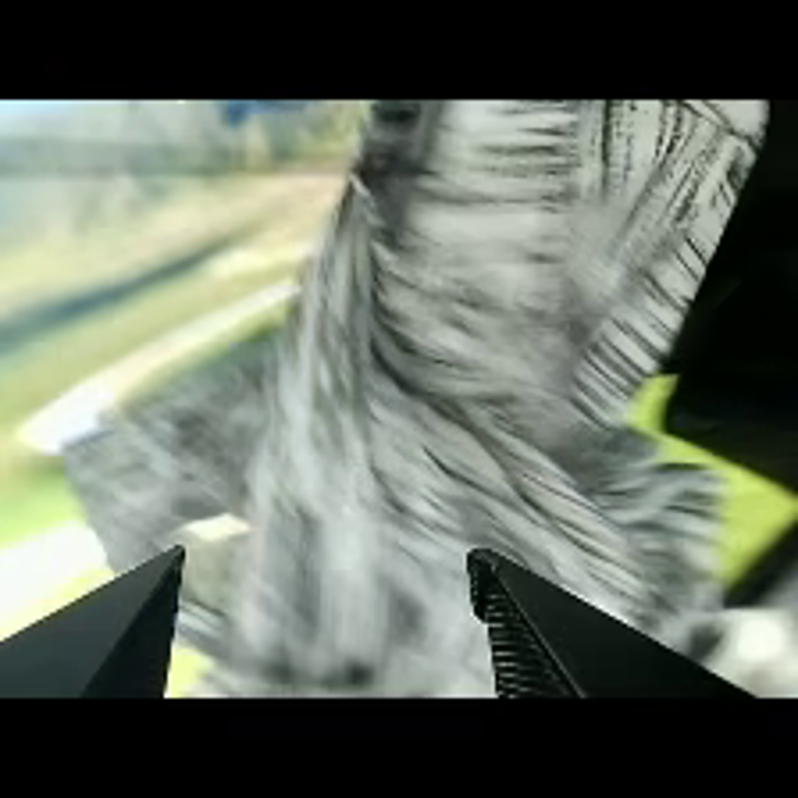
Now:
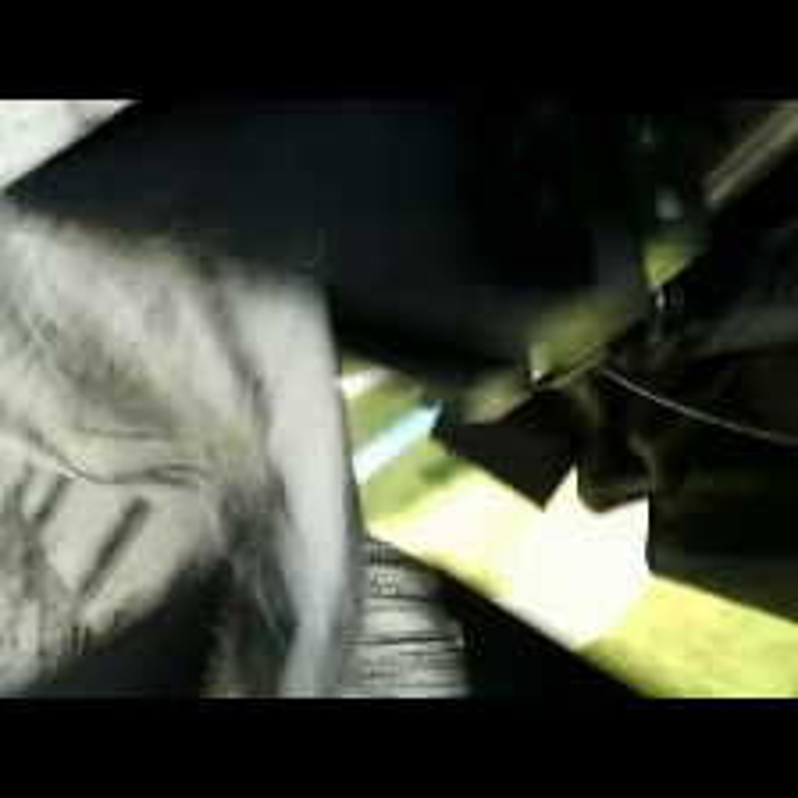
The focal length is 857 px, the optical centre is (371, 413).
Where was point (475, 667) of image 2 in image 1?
on the gripper
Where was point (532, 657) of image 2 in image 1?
on the gripper
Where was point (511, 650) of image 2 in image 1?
on the gripper
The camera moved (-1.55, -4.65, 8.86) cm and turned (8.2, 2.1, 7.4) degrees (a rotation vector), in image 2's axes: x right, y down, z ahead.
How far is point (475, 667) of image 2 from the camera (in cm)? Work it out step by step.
In image 1: it moves with the camera, so can't triangulate
Estimated depth ≈ 11.6 cm
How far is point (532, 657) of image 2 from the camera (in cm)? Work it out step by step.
In image 1: it moves with the camera, so can't triangulate
Estimated depth ≈ 11.5 cm
